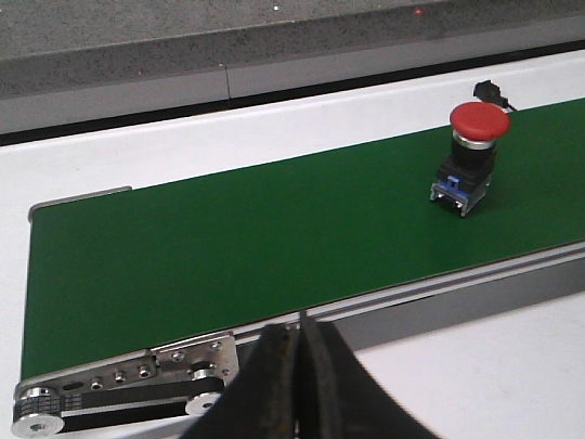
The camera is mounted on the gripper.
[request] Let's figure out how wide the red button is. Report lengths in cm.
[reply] 3.7
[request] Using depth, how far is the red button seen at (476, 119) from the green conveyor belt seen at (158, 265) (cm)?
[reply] 23.9
